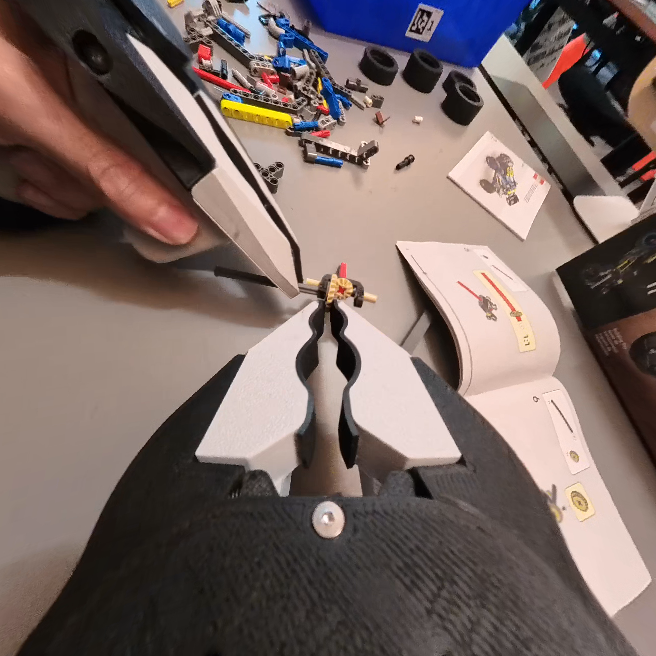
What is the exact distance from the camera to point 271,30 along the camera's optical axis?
0.275 metres

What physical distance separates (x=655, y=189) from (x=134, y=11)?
49.6 cm

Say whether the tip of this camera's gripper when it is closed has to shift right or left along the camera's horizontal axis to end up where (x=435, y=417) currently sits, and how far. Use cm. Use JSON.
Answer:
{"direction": "right", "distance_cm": 2.9}

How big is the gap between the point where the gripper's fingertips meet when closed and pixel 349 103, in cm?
23.6

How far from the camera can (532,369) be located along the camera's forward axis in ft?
0.672

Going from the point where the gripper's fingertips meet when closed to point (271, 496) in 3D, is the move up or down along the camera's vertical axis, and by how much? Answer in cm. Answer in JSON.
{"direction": "down", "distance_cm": 4.7}

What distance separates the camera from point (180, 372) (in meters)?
0.137

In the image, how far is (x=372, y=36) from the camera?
0.337 metres

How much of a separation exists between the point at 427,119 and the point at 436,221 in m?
0.161

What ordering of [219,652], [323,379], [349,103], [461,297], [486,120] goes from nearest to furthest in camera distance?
[219,652], [323,379], [461,297], [349,103], [486,120]

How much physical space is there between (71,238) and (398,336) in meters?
0.196

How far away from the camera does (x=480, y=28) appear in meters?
0.367

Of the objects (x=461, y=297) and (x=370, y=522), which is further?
(x=461, y=297)

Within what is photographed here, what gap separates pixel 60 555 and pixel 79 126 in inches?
5.95

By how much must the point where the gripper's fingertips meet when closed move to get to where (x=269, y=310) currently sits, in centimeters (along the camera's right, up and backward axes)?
(-3.6, -0.4, -1.3)

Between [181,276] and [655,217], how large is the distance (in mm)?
344

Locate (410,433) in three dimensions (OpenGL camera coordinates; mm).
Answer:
(21, -27, -69)

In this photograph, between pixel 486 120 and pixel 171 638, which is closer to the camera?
pixel 171 638

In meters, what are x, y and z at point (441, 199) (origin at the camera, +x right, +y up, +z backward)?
(0.110, 0.124, -0.267)

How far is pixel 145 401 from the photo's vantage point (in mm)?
128

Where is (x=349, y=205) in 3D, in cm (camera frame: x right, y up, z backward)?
(1.7, 9.9, -22.2)

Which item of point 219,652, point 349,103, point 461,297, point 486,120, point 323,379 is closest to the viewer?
point 219,652

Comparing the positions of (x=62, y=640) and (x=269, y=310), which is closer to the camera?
(x=62, y=640)

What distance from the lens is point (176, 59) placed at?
116mm

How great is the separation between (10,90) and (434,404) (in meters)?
0.152

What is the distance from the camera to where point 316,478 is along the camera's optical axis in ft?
0.456

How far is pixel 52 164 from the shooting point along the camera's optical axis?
0.354 ft
